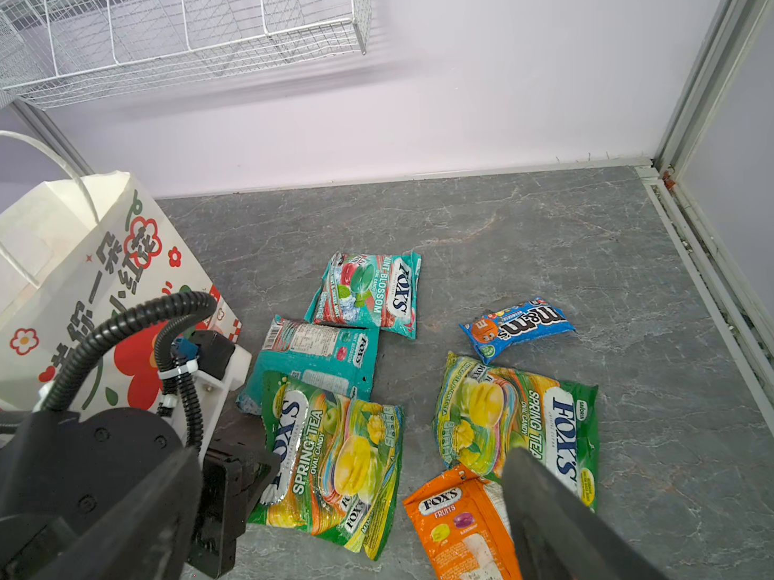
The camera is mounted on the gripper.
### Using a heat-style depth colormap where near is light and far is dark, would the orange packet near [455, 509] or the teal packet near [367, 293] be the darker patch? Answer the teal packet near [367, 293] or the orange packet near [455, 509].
The teal packet.

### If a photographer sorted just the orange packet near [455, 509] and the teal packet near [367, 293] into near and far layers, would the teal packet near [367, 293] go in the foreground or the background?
The background.

